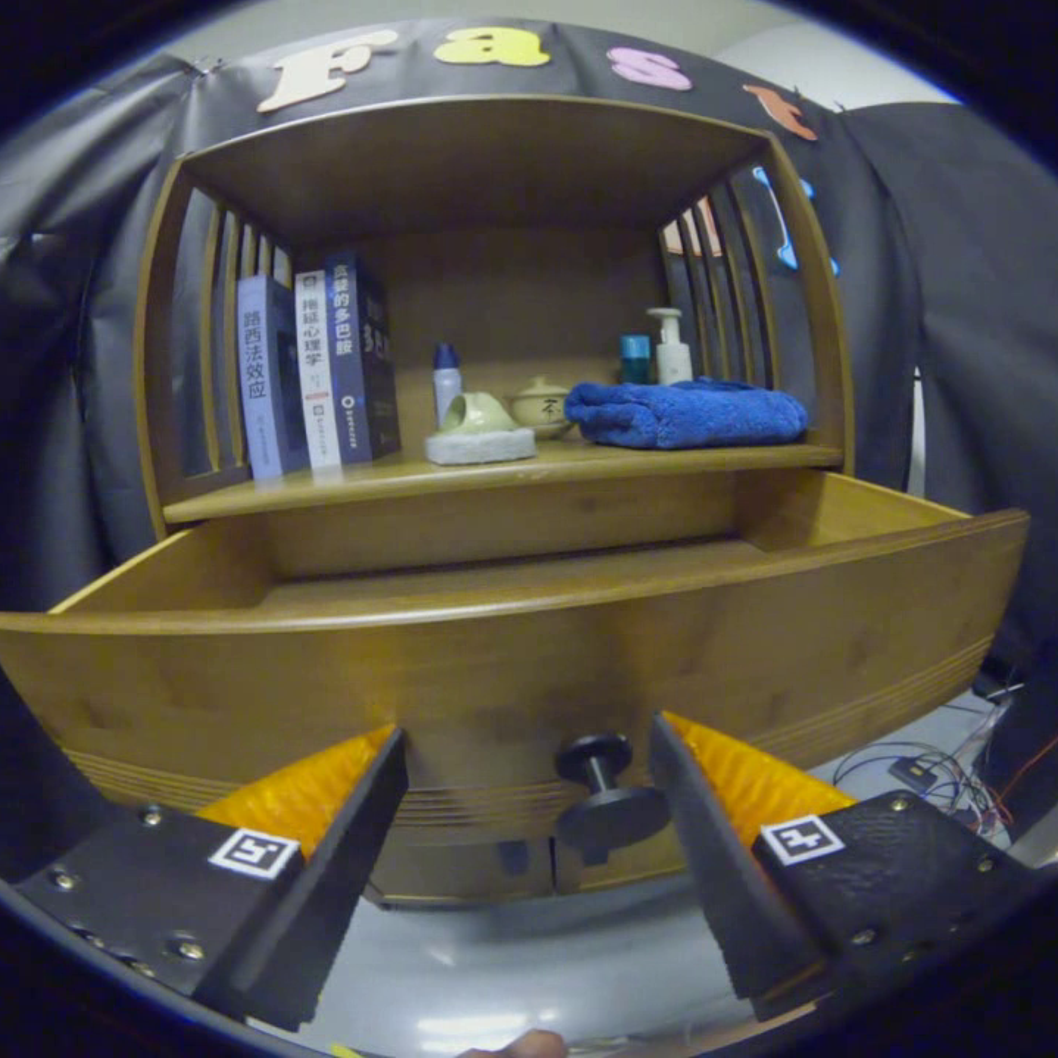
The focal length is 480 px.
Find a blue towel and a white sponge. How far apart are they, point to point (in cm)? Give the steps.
Blue towel: at (699, 412), depth ≈ 33.0 cm
White sponge: at (458, 449), depth ≈ 33.8 cm
Offset across the image ≈ 18.2 cm
Depth offset = 33.8 − 33.0 = 0.8 cm
Distance = √(offset across the image² + depth offset²) = √(18.2² + 0.8²) = 18.2 cm
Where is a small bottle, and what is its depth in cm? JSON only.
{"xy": [445, 349], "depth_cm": 51.1}
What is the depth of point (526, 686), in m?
0.140
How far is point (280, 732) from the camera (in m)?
0.138
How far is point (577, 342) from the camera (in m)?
0.609
